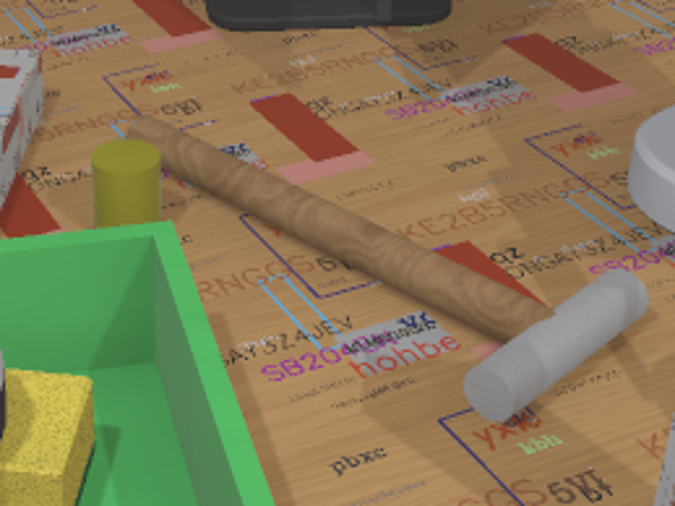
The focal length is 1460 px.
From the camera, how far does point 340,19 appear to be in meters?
1.010

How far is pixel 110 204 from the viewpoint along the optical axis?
764 mm

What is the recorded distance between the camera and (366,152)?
0.875 m

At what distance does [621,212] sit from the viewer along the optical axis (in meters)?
0.833

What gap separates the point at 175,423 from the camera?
2.134 ft

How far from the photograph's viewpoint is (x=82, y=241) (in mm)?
646
